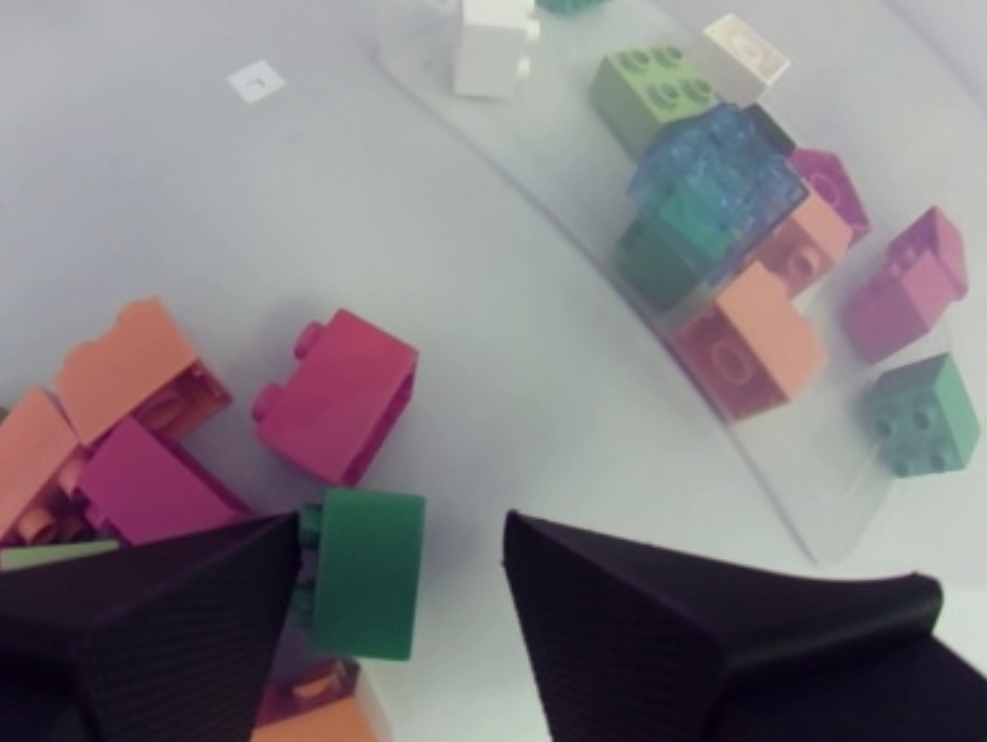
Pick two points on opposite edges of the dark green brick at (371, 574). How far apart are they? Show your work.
Actual size ≈ 1.9 cm
Edges: (316, 569), (417, 579)
Apparent size = sqrt((417 - 316)^2 + (579 - 569)^2) = 101 px
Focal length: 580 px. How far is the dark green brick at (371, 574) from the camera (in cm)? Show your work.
Distance = focal length * actual size / apparent size = 580 * 1.9 / 101 = 10.9 cm
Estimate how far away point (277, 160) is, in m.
0.165
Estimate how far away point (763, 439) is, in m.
0.142
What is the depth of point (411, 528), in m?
0.105
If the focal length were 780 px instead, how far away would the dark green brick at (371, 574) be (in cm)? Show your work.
Distance = focal length * actual size / apparent size = 780 * 1.9 / 101 = 14.7 cm
